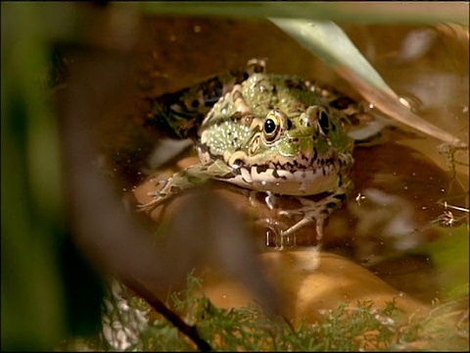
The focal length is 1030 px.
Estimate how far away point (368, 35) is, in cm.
30.1
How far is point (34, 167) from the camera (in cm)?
15.5
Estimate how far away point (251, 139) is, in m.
0.26
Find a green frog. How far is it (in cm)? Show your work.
Position in the image: (273, 144)
Opposite edges: (197, 144), (353, 144)
Size in pixels = 353 - 197 = 156 px
True size ≈ 3.9 cm
Distance = focal length * true size / size in pixels = 1030 * 3.9 / 156 = 25.8 cm
